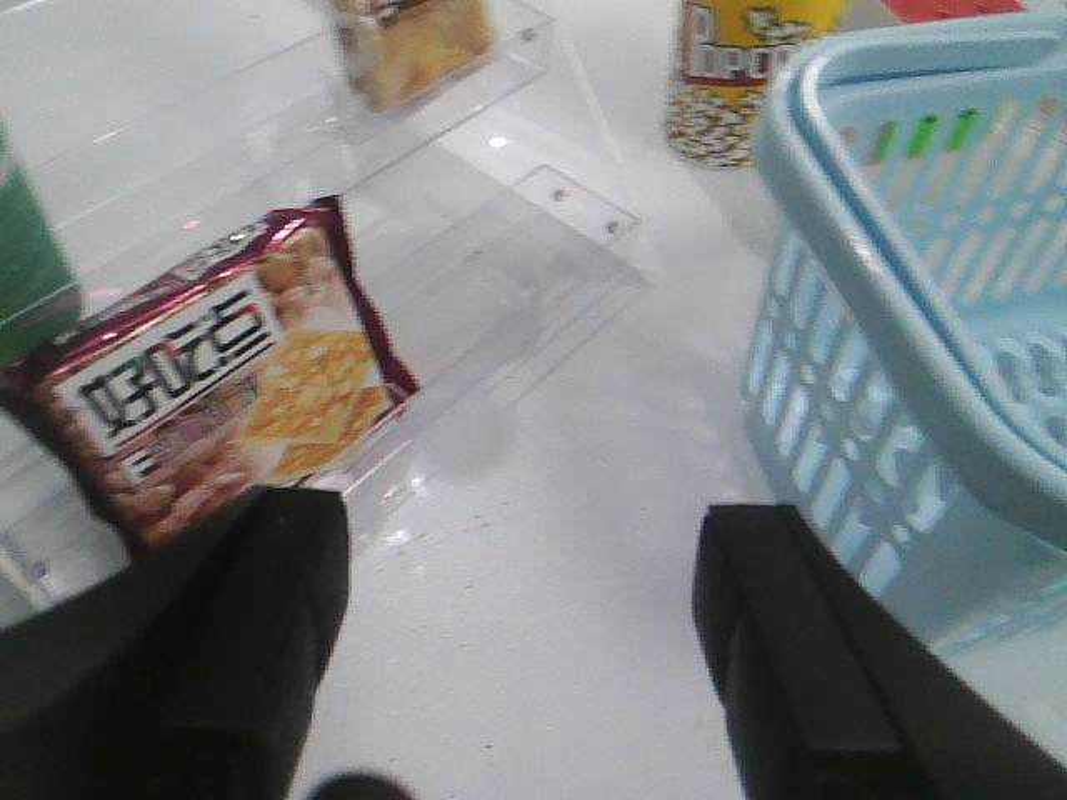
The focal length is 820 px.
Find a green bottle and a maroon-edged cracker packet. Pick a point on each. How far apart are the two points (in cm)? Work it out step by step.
Green bottle: at (39, 292), depth ≈ 30.9 cm
Maroon-edged cracker packet: at (245, 370), depth ≈ 33.6 cm
Difference in the image plane ≈ 7.3 cm
Depth difference = 33.6 - 30.9 = 2.7 cm
Straight-line distance = √(difference in the image plane² + depth difference²) = √(7.3² + 2.7²) = 7.8 cm
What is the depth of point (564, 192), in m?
0.548
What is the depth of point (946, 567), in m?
0.279
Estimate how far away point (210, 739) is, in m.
0.073
